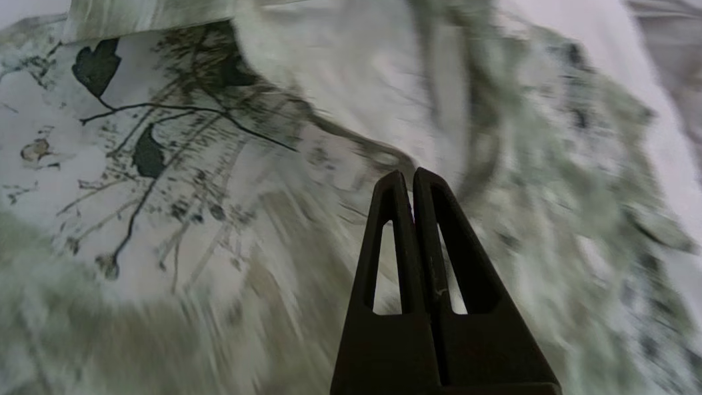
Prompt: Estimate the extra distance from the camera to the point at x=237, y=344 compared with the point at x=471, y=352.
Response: 4.9 inches

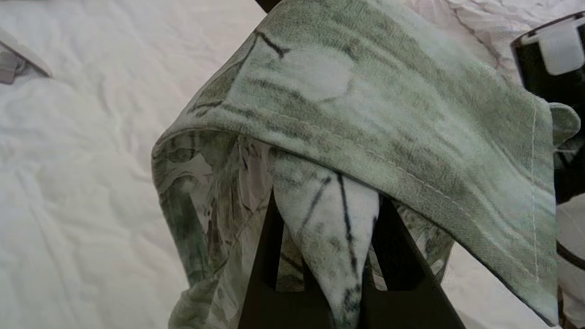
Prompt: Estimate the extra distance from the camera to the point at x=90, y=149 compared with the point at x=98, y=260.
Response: 4.3 inches

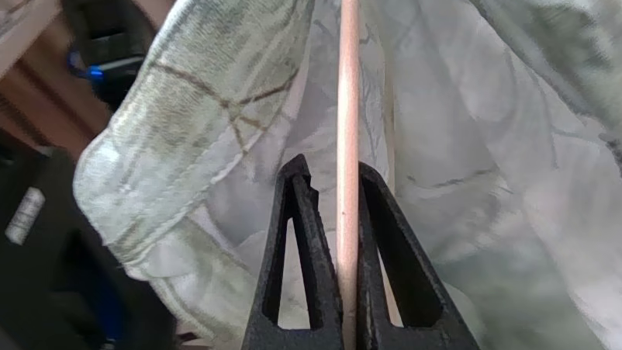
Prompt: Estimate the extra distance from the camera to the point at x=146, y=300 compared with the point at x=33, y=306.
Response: 6.1 inches

